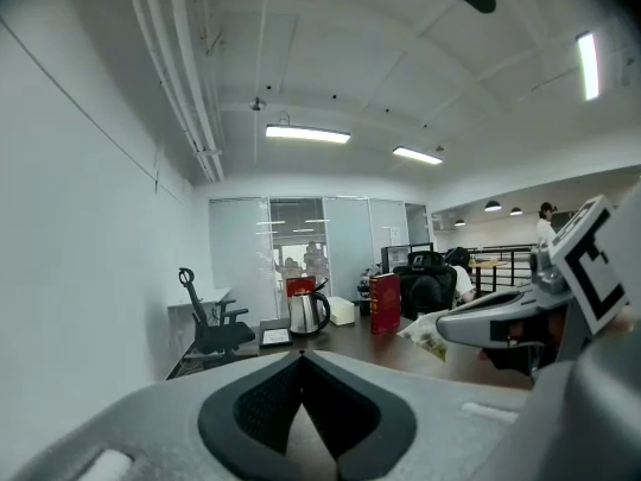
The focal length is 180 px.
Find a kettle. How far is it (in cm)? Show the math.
Position in the image: (305, 321)
Edges: (288, 308), (329, 305)
Span in the image = sqrt((329 - 288)^2 + (308 - 305)^2) = 41 px
Physical span: about 20.2 cm
Depth = focal length * physical span / span in the image = 180 * 20.2 / 41 = 88.7 cm
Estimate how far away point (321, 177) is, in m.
3.46
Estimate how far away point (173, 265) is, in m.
1.98
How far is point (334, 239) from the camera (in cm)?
354.7
